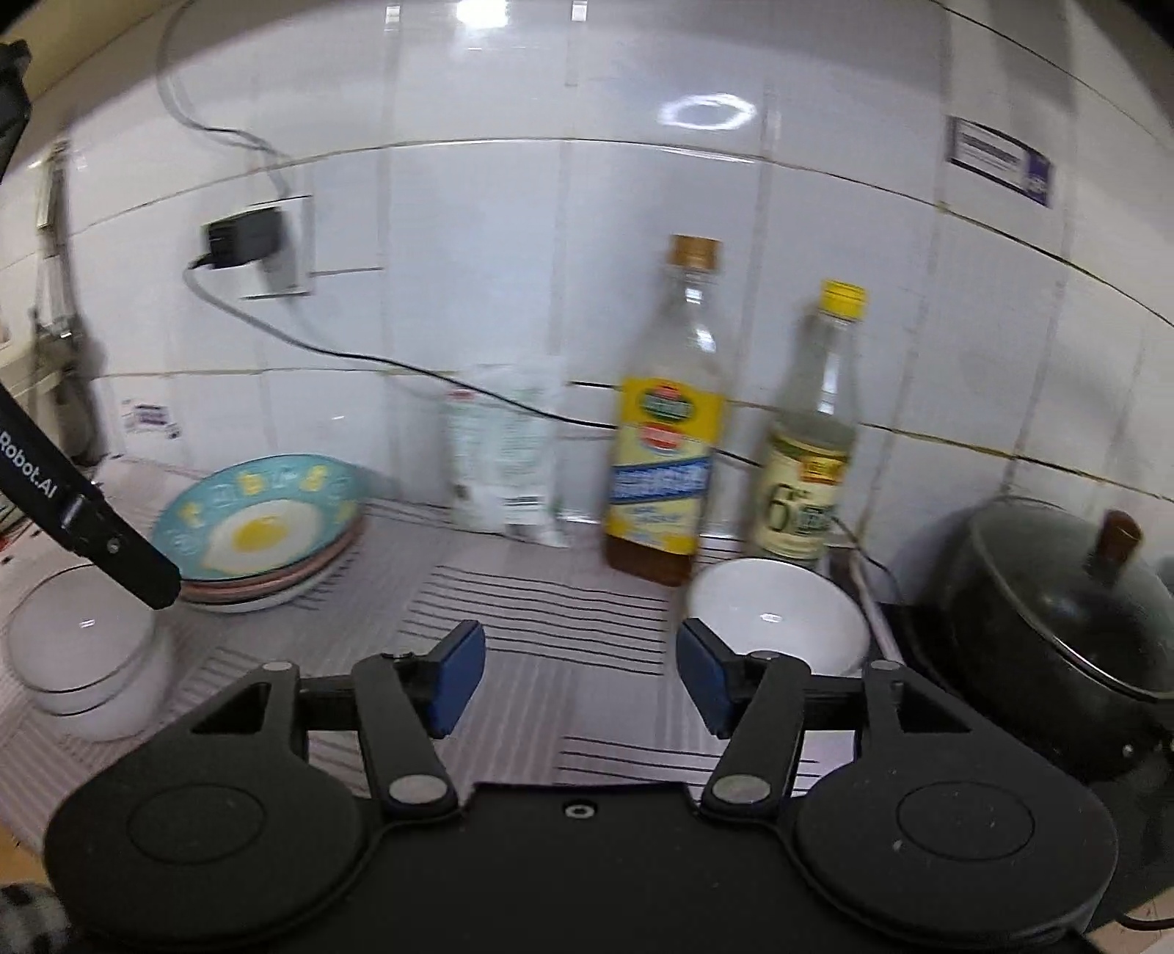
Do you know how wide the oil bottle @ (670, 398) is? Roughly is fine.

~3 inches.

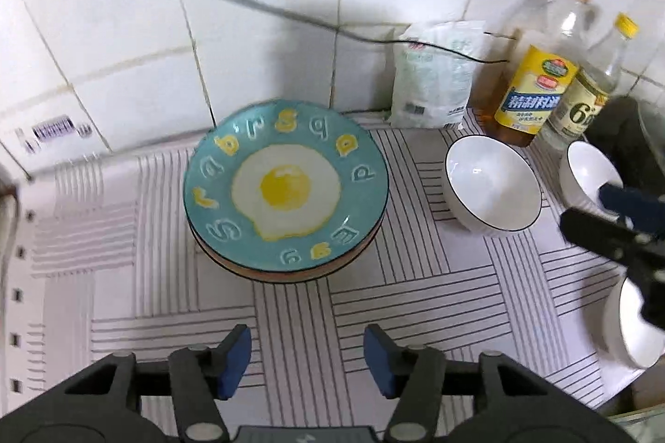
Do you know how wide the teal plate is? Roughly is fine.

~8 inches.

